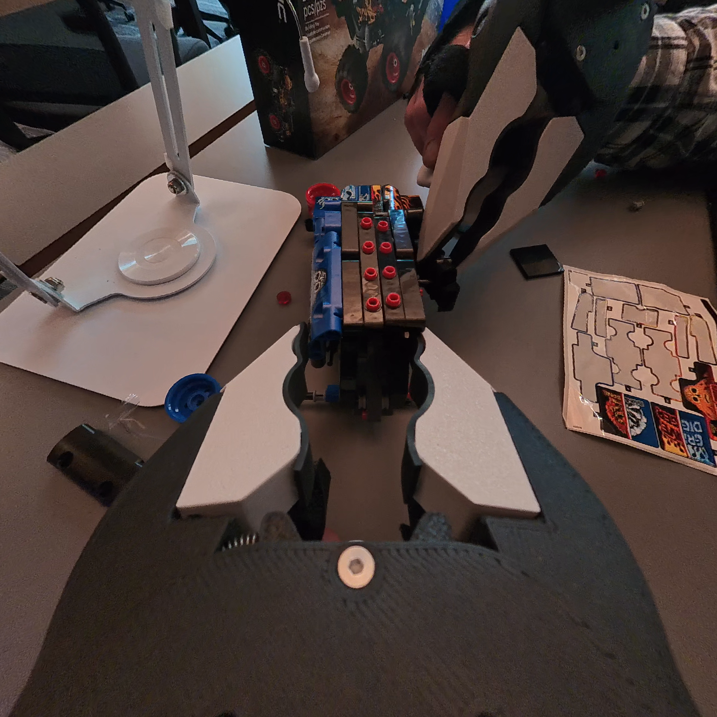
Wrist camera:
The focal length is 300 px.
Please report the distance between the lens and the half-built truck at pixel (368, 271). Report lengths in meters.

0.129 m, roughly.

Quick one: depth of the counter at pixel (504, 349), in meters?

Roughly 0.212 m.

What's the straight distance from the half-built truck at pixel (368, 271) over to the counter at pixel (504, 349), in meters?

0.133 m

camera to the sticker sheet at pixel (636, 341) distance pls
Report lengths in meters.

It's 0.215 m away.

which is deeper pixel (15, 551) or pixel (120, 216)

Pixel (120, 216) is the farther one.

